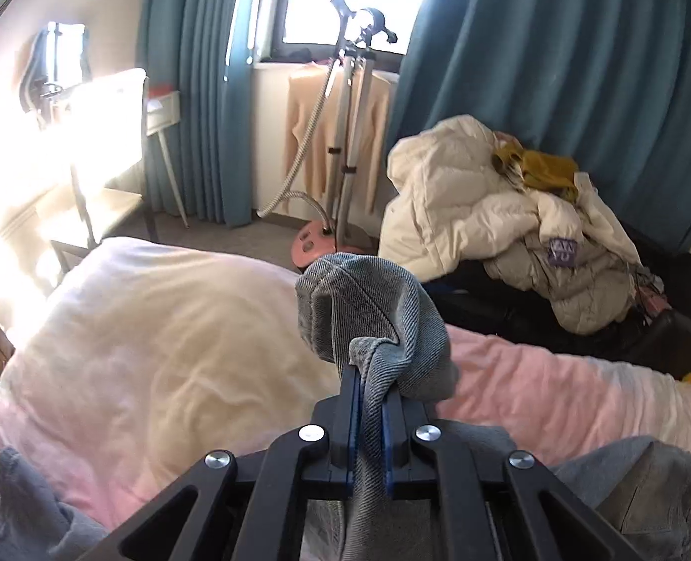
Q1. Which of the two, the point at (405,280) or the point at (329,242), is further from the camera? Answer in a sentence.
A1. That's the point at (329,242).

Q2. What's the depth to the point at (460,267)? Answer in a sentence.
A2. It's 77.8 cm away.

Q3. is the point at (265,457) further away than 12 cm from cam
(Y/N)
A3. N

